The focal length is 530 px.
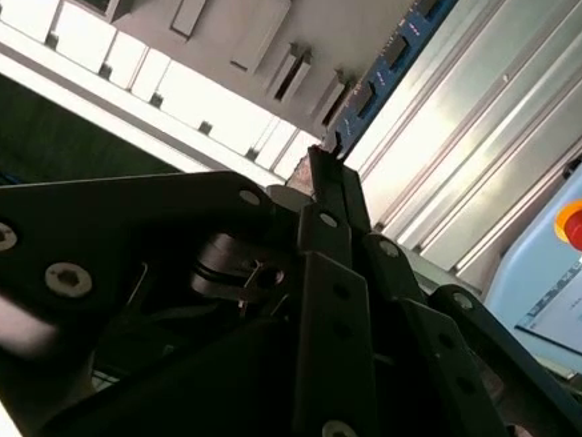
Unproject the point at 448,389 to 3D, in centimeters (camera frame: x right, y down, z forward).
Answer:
(2.5, 2.7, 8.2)

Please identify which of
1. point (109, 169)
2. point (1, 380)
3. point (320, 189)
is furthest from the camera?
point (109, 169)

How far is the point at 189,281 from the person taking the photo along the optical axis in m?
0.109

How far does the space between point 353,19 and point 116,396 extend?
320 millimetres

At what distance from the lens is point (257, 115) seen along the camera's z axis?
382 millimetres

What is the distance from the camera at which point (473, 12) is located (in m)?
0.340

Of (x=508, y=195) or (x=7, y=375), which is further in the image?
(x=508, y=195)

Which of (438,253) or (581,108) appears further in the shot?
(438,253)

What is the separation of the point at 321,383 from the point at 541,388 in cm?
5.5

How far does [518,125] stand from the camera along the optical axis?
1.242ft

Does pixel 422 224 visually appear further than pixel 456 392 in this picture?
Yes

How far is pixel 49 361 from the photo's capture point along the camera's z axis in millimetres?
71

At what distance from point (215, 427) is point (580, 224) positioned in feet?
1.183

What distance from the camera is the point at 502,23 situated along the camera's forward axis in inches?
13.51

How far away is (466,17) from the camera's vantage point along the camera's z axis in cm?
34.2

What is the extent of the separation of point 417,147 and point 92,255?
339 mm

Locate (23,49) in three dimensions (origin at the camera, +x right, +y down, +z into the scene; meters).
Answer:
(-0.187, -0.118, 0.366)

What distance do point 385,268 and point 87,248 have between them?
0.065 meters

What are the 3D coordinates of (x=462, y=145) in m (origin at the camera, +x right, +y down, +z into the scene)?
(0.126, -0.053, 0.388)

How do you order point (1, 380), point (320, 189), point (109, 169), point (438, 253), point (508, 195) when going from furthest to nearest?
1. point (109, 169)
2. point (438, 253)
3. point (508, 195)
4. point (320, 189)
5. point (1, 380)

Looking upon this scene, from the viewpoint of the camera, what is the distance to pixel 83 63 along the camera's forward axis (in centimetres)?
36.8

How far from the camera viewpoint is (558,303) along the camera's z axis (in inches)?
16.59

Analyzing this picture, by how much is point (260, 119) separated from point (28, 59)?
171 millimetres
